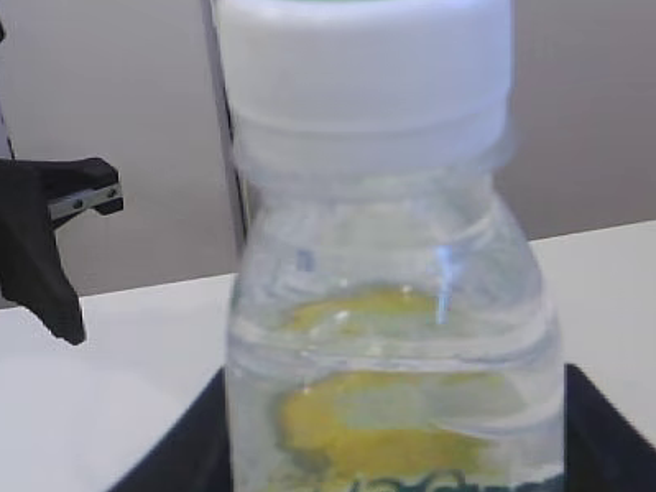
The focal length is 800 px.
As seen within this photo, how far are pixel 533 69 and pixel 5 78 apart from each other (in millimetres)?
826

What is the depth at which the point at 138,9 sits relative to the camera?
1209 millimetres

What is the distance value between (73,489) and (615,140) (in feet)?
3.619

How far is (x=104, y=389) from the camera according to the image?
2.442 feet

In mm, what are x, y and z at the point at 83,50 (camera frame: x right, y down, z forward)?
(-360, -290, 1229)

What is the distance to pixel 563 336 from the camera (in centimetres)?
74.6

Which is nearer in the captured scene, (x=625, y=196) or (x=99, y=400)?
(x=99, y=400)

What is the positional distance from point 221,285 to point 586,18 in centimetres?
80.2

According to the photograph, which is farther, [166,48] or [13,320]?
[166,48]

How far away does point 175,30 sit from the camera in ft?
4.032

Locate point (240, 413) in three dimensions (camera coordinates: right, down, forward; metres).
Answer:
(-0.010, 0.020, 0.100)

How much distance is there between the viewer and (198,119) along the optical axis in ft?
4.268

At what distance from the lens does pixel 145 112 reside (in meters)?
1.283

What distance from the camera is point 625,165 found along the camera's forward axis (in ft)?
4.689

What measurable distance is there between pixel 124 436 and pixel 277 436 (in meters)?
0.623

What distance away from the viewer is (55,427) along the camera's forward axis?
2.318 feet

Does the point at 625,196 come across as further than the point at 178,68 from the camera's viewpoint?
Yes
